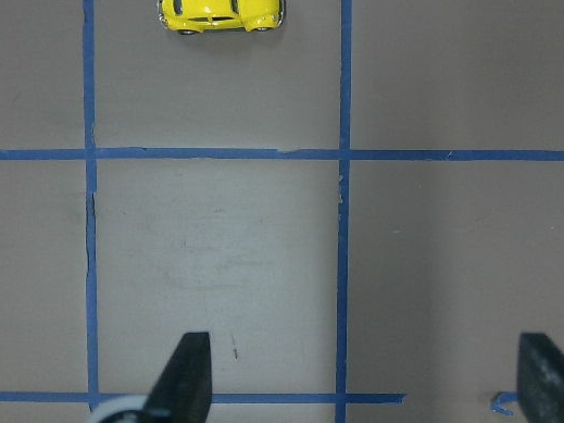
Operator: The car seen at (193, 4), left of the hand or right of it?
a) left
b) right
Robot: a)
Operator: Is the car seen at (193, 4) still farther away than 13 cm along the line the tool tip is pointing?
a) Yes
b) No
Robot: a)
Operator: What's the vertical misalignment between the gripper heading and the car seen at (193, 4), seen in the wrist cam?
a) up: 16.6 cm
b) down: 16.6 cm
Robot: a)
